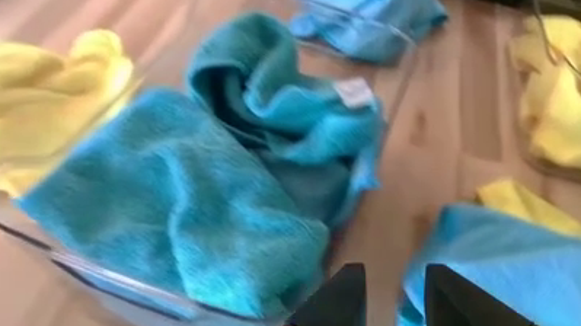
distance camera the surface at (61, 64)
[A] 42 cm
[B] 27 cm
[A] 42 cm
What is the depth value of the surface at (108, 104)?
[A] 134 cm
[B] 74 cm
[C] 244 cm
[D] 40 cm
[D] 40 cm
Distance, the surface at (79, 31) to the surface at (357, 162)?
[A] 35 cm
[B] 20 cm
[A] 35 cm
